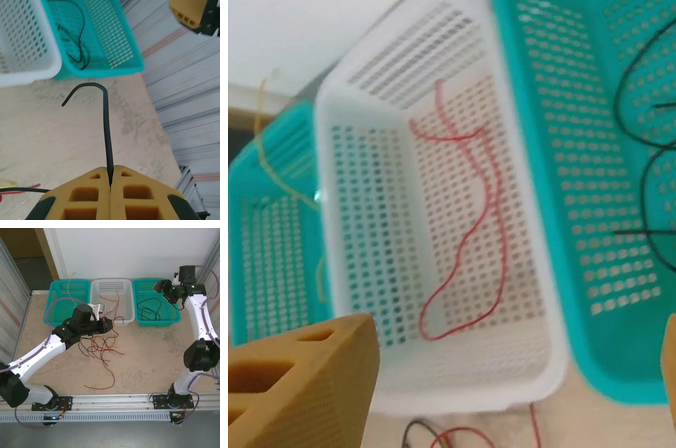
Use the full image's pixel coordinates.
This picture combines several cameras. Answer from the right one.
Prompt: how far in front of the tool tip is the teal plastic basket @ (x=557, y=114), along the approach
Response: around 24.8 cm

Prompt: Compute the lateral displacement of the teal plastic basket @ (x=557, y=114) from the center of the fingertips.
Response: right 2.6 cm

